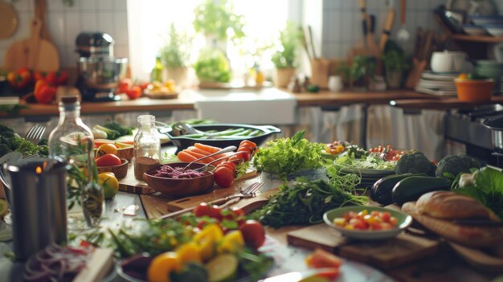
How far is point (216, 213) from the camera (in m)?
1.703
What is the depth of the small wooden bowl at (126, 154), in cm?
266.6
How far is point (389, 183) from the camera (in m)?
2.047
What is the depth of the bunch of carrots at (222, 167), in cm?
242.8
